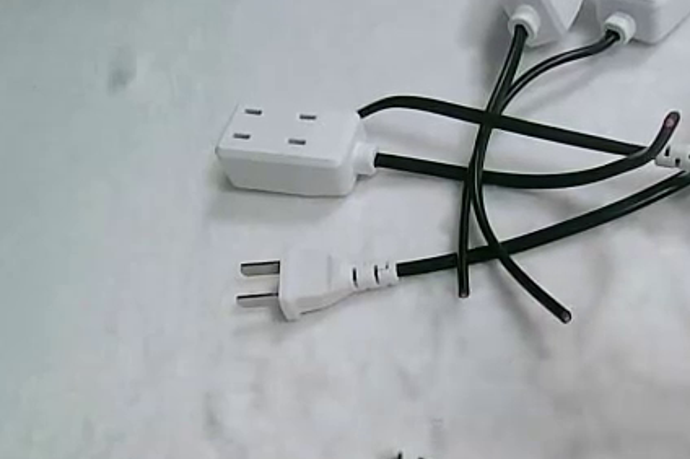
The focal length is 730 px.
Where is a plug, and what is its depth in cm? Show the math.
Position in the image: (274, 148)
Edge pixels: (218, 144), (374, 158)
Apparent span = √((374 - 218)² + (158 - 144)²) = 157 px
Actual span ≈ 5.5 cm
Distance from the camera = focal length · actual span / apparent span = 730 · 5.5 / 157 = 25.6 cm
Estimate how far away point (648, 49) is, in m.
0.270
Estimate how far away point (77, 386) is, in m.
0.247
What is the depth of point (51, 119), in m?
0.322
